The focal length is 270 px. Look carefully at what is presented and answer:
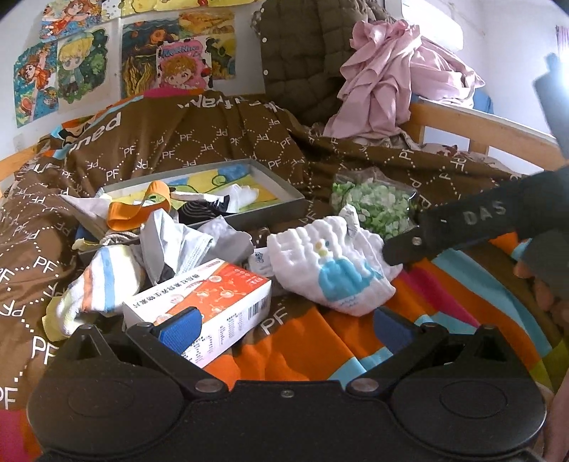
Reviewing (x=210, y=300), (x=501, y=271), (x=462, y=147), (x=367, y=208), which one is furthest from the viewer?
(x=462, y=147)

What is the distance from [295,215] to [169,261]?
0.721ft

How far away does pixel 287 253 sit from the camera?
0.930ft

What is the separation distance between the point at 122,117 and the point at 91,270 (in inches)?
23.92

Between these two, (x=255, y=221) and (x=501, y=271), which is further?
(x=255, y=221)

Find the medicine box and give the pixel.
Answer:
(199,301)

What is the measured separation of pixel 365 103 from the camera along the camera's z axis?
58.5 cm

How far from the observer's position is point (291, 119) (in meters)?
0.789

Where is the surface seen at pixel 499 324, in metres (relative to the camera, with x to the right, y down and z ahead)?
(0.227, 0.085, 0.209)

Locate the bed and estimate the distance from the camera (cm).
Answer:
(313, 340), 23.4 cm

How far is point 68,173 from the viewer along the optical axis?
48.4 centimetres

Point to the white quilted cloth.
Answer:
(333, 270)

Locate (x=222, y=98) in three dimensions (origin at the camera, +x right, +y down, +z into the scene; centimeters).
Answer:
(-21.1, -47.4, 74.7)

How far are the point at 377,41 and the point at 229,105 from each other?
19.08 inches

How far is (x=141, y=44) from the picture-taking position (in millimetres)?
773

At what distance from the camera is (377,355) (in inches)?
8.54

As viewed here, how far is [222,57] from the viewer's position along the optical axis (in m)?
0.978

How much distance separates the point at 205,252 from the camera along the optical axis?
1.062 ft

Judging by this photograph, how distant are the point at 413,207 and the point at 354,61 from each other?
54.8 centimetres

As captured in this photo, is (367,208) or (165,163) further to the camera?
(165,163)
